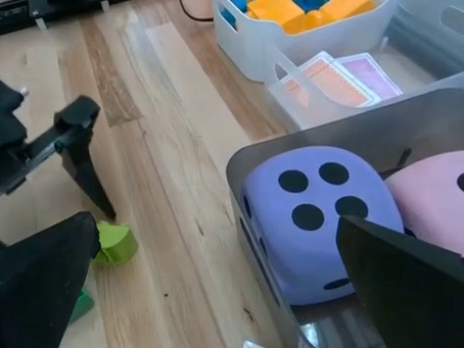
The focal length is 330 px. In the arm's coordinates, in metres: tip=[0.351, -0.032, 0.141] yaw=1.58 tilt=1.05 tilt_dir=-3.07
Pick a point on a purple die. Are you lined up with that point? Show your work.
Purple die: at (315, 215)
Going straight down, the gripper lands at: (226, 341)
Error right in the picture ~ 0.054 m
Error up in the picture ~ 0.045 m
Picture right, in the arm's axes = (cos(yaw), sin(yaw)) = (cos(1.58), sin(1.58)) = (-0.009, 1.000)
Picture up, in the arm's axes = (-sin(yaw), cos(yaw)) = (-1.000, -0.009)
Move = error right * picture right + error up * picture up = 0.054 * (-0.009, 1.000) + 0.045 * (-1.000, -0.009) = (-0.045, 0.054) m
New position = tip + move = (0.351, -0.032) + (-0.045, 0.054) = (0.306, 0.022) m
Distance to move = sqrt((-0.045)**2 + 0.054**2) = 0.070 m
Lined up (within 0.02 m)? 0.070 >= 0.02, so no
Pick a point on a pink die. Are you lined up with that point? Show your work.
Pink die: at (458, 206)
Going straight down, the gripper lands at: (226, 341)
Error right in the picture ~ 0.131 m
Error up in the picture ~ 0.046 m
Picture right, in the arm's axes = (cos(yaw), sin(yaw)) = (cos(1.58), sin(1.58)) = (-0.009, 1.000)
Picture up, in the arm's axes = (-sin(yaw), cos(yaw)) = (-1.000, -0.009)
Move = error right * picture right + error up * picture up = 0.131 * (-0.009, 1.000) + 0.046 * (-1.000, -0.009) = (-0.047, 0.131) m
New position = tip + move = (0.351, -0.032) + (-0.047, 0.131) = (0.304, 0.099) m
Distance to move = sqrt((-0.047)**2 + 0.131**2) = 0.139 m
Lined up (within 0.02 m)? 0.139 >= 0.02, so no
